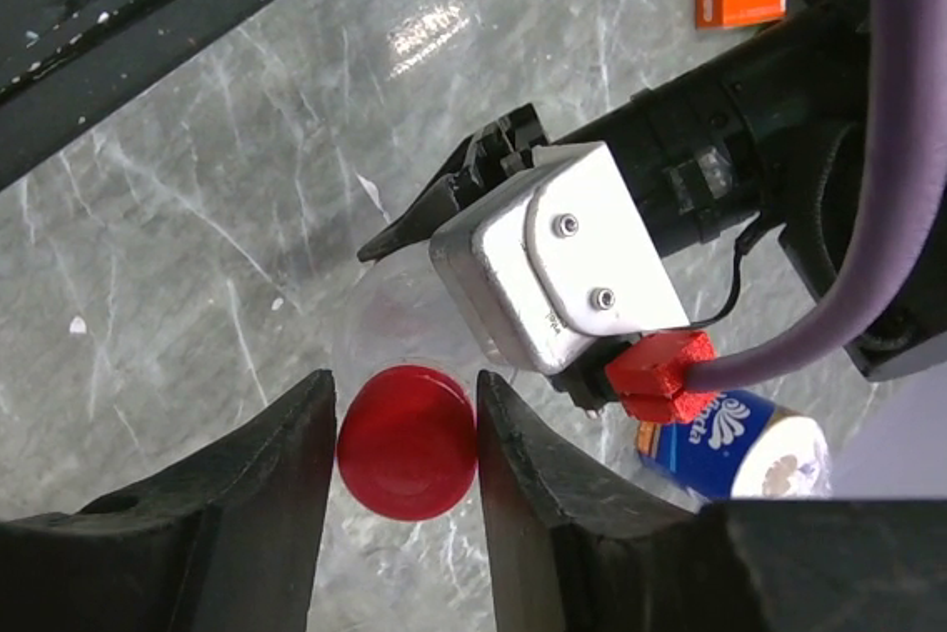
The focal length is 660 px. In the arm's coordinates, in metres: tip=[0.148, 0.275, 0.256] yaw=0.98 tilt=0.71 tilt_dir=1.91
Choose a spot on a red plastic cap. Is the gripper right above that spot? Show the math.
Red plastic cap: at (407, 436)
Going straight down, the gripper lands at: (402, 387)
Offset right in the image ≈ -0.004 m
Offset up in the image ≈ -0.007 m
Image right, in the arm's axes = (cos(yaw), sin(yaw)) = (cos(0.98), sin(0.98)) = (0.557, 0.830)
Image up, in the arm's axes = (-sin(yaw), cos(yaw)) = (-0.830, 0.557)
Move = offset right * image right + offset up * image up = -0.004 * (0.557, 0.830) + (-0.007) * (-0.830, 0.557) = (0.004, -0.007) m
New position = tip + move = (0.148, 0.275) + (0.004, -0.007) = (0.152, 0.268) m
Length of the move = sqrt(0.004^2 + (-0.007)^2) = 0.008 m
Lined up (within 0.02 m)? 0.008 < 0.02, so yes
